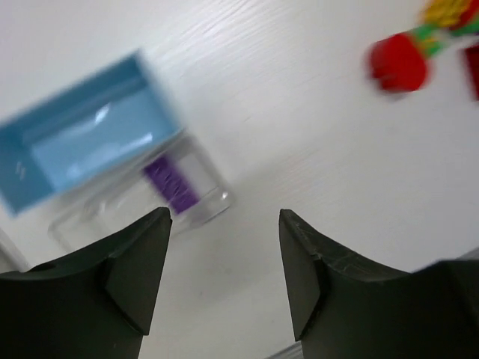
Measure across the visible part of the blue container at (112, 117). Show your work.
Physical size ≈ 9.0 cm
Edges: (56, 96), (98, 174)
Size in pixels = √((98 − 56)² + (174 − 96)²) = 89 px
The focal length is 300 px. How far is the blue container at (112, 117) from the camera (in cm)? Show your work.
Distance = focal length × physical size / size in pixels = 300 × 9.0 / 89 = 30.3 cm
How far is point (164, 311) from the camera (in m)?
0.370
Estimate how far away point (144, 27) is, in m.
0.297
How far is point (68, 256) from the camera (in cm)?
8.6
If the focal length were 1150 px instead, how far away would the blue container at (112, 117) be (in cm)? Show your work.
Distance = focal length × physical size / size in pixels = 1150 × 9.0 / 89 = 116.3 cm
